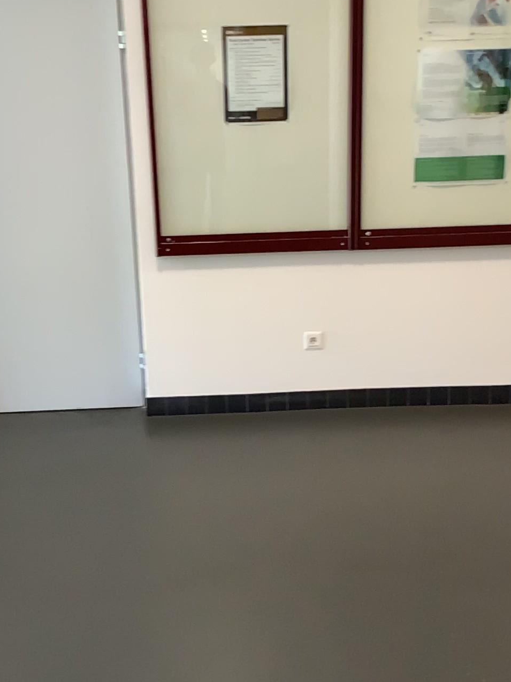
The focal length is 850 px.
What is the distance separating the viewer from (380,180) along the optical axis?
12.6 ft

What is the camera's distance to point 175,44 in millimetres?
3623

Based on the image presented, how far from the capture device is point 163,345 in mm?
4047

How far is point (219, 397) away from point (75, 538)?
1276 mm

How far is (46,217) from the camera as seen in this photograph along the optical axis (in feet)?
12.9

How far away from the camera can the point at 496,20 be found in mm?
3634

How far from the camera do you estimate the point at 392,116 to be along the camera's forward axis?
12.3 ft

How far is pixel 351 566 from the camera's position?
2839 mm

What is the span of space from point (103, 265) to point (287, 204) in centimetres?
93

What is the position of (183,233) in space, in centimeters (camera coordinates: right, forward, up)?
(-33, 387, 49)

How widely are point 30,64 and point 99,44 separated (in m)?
0.32

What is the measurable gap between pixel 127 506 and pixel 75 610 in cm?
67

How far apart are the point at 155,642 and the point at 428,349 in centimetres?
215

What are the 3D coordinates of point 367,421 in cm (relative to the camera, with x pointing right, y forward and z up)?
(52, 400, -37)

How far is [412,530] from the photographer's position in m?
3.05

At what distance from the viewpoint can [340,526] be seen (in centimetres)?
310

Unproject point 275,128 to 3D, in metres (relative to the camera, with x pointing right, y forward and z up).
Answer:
(0.09, 3.74, 0.94)

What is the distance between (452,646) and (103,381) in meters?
2.29
